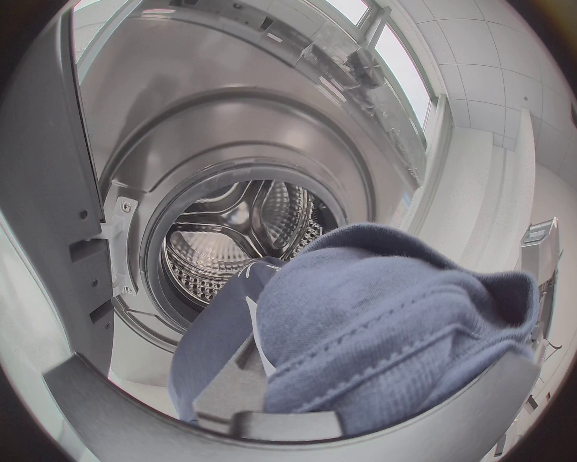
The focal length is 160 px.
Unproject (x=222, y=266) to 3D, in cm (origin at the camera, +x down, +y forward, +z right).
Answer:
(12.1, 49.8, -22.4)

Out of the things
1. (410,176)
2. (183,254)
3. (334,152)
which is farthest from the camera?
(183,254)

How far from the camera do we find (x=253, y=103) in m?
0.12

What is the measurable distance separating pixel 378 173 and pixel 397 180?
0.223 feet

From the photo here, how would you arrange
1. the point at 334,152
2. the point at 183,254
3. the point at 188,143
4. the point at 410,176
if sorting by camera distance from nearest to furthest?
the point at 188,143, the point at 334,152, the point at 410,176, the point at 183,254

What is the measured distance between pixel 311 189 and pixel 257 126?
3.76 inches

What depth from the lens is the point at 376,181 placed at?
230mm

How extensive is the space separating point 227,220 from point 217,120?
34.6 cm

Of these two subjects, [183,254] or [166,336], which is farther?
[183,254]

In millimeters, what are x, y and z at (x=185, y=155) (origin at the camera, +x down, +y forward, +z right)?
(-71, 122, -97)

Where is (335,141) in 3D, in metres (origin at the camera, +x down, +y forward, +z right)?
(-0.112, 0.177, 0.060)

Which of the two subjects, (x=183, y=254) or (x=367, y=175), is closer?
(x=367, y=175)

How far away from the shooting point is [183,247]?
420 millimetres

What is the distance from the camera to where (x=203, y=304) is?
0.903 feet

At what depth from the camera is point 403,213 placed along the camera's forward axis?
12.44 inches

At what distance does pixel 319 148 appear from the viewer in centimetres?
17.5

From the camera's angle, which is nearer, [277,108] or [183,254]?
[277,108]

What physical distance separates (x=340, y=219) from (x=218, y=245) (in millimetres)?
390

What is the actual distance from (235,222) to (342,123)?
378 millimetres

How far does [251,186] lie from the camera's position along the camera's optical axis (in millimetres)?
429

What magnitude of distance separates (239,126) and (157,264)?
0.18 metres

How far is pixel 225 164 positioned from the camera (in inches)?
5.46

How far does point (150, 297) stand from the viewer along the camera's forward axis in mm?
154
